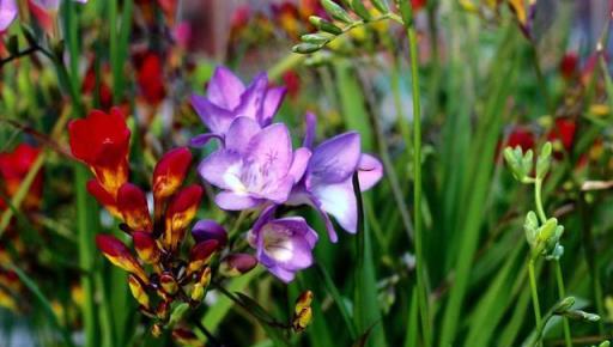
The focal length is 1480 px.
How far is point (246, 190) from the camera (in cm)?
76.7
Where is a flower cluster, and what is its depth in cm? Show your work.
Pixel: (143, 224)
Endpoints: (95, 111), (193, 305)
Span in the image = √((193 - 95)² + (305 - 111)²) = 217 px
Actual span ≈ 10.9 cm
Depth = focal length · actual span / span in the image = 1480 · 10.9 / 217 = 74.3 cm
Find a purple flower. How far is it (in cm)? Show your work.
Pixel: (337, 178)
Endpoints: (331, 239), (341, 134)
Span in the image = √((341 - 331)² + (239 - 134)²) = 105 px
Actual span ≈ 5.5 cm
Depth = focal length · actual span / span in the image = 1480 · 5.5 / 105 = 77.5 cm
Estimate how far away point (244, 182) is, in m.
0.767
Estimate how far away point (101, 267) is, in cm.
99.9
